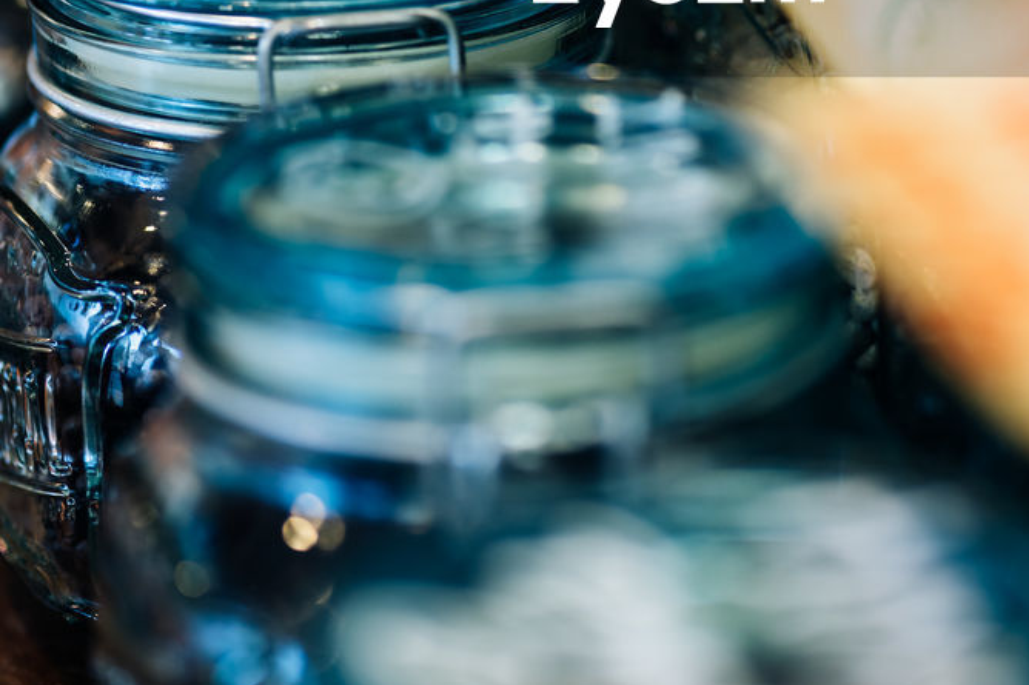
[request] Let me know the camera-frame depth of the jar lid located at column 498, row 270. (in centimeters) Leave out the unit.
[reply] 59.9
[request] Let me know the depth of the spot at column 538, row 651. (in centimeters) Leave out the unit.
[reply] 56.0
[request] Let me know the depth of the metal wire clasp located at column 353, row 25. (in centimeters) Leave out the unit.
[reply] 72.8
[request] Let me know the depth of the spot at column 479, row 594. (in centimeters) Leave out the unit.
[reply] 57.2
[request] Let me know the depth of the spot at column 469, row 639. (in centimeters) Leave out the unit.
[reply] 56.2
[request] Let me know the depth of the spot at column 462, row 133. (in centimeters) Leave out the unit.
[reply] 65.5
